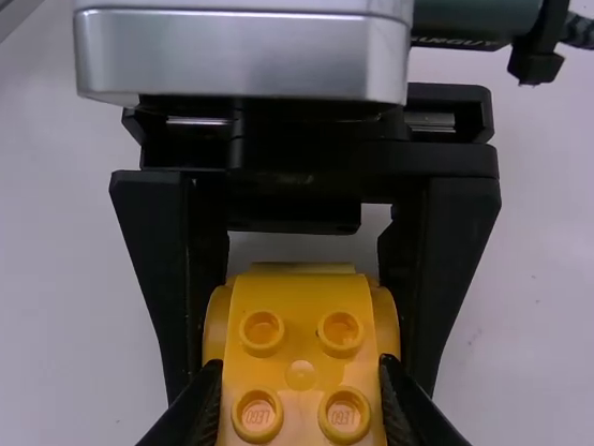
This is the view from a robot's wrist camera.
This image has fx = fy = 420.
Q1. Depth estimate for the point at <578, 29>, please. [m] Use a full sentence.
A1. The point at <578, 29> is at a depth of 0.090 metres.

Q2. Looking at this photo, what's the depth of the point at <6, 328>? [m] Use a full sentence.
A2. The picture puts the point at <6, 328> at a depth of 0.153 metres.

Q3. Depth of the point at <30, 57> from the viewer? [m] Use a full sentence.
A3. Looking through the camera, the point at <30, 57> is about 0.292 metres away.

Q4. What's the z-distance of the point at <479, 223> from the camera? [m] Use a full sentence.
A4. The point at <479, 223> has a depth from the camera of 0.101 metres.

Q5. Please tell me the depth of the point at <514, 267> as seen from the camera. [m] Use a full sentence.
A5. The point at <514, 267> is at a depth of 0.165 metres.

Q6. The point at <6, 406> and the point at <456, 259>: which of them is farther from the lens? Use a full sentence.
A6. Of the point at <6, 406> and the point at <456, 259>, the one with the larger depth is the point at <6, 406>.

